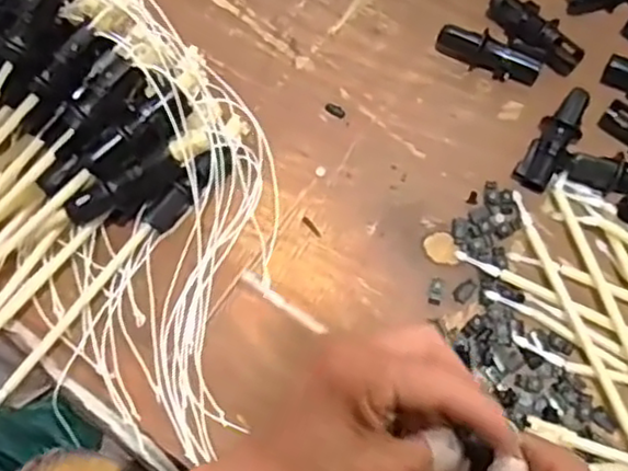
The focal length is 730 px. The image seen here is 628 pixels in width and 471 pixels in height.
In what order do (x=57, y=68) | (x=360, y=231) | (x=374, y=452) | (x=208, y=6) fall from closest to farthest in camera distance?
(x=374, y=452), (x=57, y=68), (x=360, y=231), (x=208, y=6)

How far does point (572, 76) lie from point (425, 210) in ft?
0.43

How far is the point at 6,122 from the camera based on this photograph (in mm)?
419

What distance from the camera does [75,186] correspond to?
41.7 cm

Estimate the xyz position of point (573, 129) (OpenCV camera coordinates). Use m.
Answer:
(0.157, -0.064, 0.429)

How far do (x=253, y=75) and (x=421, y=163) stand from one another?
124 millimetres

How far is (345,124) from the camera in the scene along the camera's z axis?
461 millimetres

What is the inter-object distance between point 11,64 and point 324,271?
0.673ft

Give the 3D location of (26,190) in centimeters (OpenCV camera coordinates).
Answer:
(-16.3, -2.7, 42.7)

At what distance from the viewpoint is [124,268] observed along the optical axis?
439 mm

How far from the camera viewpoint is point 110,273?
0.43 metres

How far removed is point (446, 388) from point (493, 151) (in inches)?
7.78

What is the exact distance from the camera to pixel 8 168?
16.80 inches

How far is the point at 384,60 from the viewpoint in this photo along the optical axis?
46.9 cm

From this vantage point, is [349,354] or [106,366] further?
[106,366]

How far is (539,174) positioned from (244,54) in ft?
0.67

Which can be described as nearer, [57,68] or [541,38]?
[57,68]

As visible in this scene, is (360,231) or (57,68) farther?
(360,231)

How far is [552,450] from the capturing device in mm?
315

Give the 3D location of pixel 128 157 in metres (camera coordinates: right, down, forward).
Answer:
(-0.102, -0.044, 0.412)

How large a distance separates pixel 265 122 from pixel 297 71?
0.04m

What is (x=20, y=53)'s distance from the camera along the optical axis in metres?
0.39

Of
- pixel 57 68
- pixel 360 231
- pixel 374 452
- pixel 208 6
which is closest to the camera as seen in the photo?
pixel 374 452
